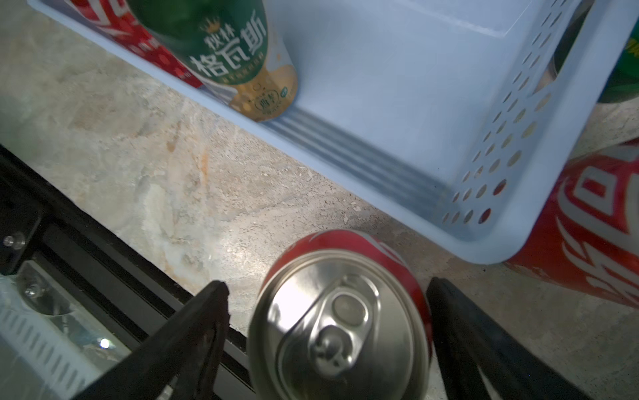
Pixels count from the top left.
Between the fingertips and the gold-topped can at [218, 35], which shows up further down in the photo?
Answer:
the fingertips
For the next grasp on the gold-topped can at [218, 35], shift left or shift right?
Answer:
left
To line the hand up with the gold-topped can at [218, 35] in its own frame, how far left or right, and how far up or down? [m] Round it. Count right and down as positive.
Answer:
(-0.05, -0.11)
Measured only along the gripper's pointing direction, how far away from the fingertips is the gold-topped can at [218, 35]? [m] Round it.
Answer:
0.07
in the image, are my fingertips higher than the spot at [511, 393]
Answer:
yes
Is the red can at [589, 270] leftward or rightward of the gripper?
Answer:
right
